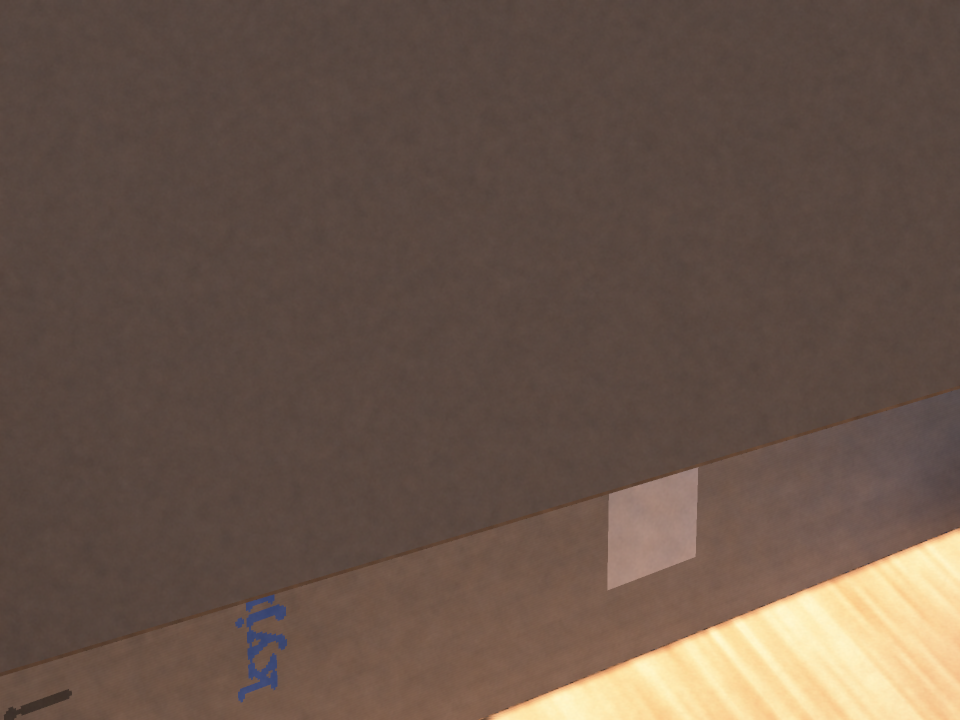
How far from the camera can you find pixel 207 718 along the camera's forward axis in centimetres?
41.4

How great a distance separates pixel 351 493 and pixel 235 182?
35mm

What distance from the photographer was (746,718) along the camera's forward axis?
1.475ft

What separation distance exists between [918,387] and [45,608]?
4.02 inches

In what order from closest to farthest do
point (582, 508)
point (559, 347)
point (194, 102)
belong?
1. point (194, 102)
2. point (559, 347)
3. point (582, 508)

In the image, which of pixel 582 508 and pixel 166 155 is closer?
pixel 166 155

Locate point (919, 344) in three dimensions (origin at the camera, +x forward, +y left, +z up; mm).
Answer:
(317, -46, 2)

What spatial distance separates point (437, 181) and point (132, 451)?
0.037 m

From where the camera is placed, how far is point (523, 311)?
0.286 m

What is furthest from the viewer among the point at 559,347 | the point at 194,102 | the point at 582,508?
the point at 582,508

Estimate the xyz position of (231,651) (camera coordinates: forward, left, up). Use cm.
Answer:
(41.3, 3.4, -4.0)

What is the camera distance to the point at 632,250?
0.291 metres

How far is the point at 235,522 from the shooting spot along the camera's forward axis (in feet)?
0.902

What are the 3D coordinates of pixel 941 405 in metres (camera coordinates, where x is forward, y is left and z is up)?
(0.492, -0.076, -0.007)

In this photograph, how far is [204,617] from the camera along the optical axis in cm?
40.8

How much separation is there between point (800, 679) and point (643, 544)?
0.032 meters

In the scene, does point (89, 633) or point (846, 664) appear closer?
point (89, 633)

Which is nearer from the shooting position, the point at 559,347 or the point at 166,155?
the point at 166,155

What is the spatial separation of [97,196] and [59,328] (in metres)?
0.012

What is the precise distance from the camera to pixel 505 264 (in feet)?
0.927

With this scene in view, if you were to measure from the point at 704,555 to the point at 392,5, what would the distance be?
8.50 inches

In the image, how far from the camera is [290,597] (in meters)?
0.417

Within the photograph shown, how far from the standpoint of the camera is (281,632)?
0.418 meters
